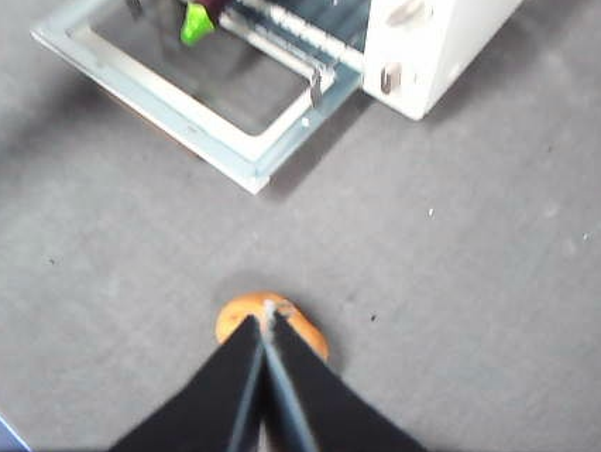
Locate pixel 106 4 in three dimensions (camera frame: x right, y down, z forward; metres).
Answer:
(-0.199, -0.227, 0.638)

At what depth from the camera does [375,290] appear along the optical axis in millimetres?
544

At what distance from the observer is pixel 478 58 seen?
650mm

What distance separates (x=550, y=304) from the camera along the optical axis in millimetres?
541

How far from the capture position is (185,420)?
0.087m

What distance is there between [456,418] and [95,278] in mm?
316

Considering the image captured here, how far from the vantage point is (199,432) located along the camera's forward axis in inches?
3.29

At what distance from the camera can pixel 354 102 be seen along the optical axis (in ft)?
2.058

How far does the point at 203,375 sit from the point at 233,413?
0.041ft

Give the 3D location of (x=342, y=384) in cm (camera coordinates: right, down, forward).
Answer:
(0.6, 2.5, 10.0)

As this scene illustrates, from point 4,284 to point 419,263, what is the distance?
35.8cm

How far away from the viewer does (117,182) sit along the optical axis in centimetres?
58.7

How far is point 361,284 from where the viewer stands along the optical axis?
21.52 inches

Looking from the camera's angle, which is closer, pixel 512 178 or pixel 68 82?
pixel 512 178

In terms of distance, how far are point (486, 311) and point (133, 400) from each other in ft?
0.967

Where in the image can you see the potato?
[233,317]

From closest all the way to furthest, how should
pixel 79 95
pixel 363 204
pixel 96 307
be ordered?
pixel 96 307, pixel 363 204, pixel 79 95

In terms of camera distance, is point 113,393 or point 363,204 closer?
point 113,393
